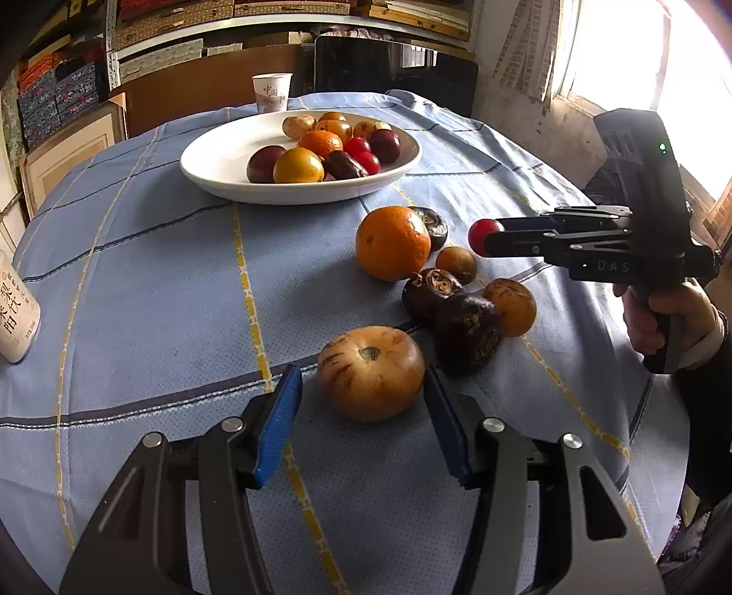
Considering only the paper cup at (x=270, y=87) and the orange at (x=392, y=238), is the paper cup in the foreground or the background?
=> the background
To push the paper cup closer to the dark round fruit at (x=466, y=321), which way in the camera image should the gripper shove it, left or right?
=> right
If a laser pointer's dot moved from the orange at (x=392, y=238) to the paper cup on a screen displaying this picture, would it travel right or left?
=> left
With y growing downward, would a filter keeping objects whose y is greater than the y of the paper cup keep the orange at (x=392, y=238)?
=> yes
